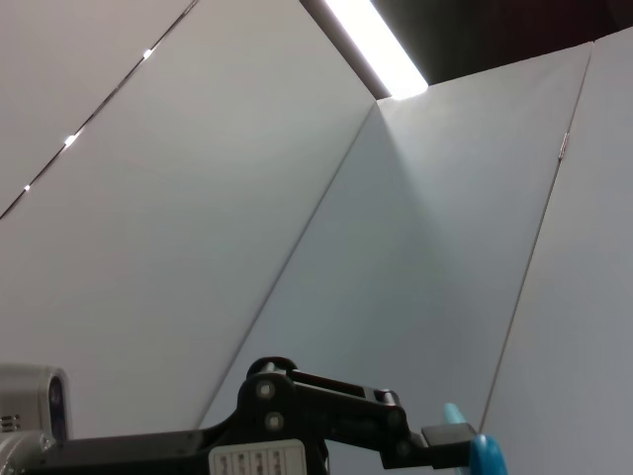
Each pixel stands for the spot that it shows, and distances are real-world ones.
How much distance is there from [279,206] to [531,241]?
0.423 metres

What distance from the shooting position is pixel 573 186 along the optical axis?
717mm

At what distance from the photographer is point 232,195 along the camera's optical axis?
914 millimetres

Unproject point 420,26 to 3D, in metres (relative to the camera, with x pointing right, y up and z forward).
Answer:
(0.407, 0.886, 2.512)

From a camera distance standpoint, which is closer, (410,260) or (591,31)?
(410,260)

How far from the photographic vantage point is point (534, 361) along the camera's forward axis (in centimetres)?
59.1

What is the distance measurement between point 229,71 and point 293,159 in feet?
0.573

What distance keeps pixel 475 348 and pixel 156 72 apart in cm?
56.6

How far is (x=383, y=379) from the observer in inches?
27.20

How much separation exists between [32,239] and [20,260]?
0.028m

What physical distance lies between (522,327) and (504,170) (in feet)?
0.870

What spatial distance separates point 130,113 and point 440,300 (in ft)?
1.567

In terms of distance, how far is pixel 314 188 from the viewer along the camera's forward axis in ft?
3.410

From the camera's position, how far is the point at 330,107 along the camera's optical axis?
3.568 feet

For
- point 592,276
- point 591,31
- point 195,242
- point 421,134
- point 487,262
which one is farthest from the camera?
point 591,31

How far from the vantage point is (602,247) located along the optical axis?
632 mm

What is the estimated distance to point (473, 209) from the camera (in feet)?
2.627

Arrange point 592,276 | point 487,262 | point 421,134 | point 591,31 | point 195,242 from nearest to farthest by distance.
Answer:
point 592,276 → point 487,262 → point 195,242 → point 421,134 → point 591,31

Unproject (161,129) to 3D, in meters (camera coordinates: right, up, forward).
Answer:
(-0.226, 0.154, 0.842)

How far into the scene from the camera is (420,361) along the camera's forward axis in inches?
26.66

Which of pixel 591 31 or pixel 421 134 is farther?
pixel 591 31

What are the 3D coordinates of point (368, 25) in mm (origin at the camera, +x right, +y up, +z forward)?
(186, 875, 2466)

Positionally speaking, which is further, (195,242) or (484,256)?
(195,242)
